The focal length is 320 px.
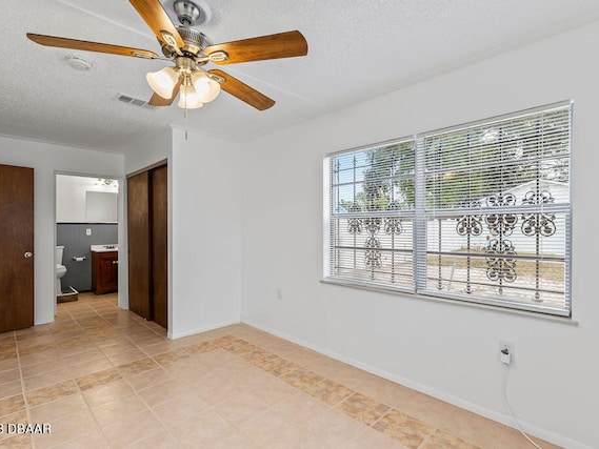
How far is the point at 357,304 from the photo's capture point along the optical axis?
2895mm

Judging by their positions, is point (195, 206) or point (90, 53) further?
point (195, 206)

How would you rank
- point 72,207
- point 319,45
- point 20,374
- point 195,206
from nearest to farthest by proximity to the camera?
point 319,45 → point 20,374 → point 195,206 → point 72,207

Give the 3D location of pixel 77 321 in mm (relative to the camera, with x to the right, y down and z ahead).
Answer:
(-2952, 1288, 4202)

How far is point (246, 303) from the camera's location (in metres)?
4.14

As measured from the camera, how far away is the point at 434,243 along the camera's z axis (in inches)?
97.1

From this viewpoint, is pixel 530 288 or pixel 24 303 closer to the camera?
pixel 530 288

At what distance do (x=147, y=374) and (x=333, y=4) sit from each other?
119 inches

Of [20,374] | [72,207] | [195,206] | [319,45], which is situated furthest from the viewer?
[72,207]

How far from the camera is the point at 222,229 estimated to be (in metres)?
4.03

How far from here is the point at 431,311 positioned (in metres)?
2.40

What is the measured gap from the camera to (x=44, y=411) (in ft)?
7.06

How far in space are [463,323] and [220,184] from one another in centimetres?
305

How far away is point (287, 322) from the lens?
3.57 m

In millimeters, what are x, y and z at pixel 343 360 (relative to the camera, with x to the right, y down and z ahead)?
(417, 1282, 2989)

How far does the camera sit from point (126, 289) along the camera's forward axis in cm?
479

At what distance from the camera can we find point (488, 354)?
211 cm

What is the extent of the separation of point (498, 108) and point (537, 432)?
2032 millimetres

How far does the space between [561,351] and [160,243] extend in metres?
3.88

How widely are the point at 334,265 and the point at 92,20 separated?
8.54 ft

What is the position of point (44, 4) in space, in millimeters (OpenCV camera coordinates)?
(-1291, -1114, 1602)

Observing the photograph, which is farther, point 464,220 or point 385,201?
point 385,201

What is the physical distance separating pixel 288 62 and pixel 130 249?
3743mm
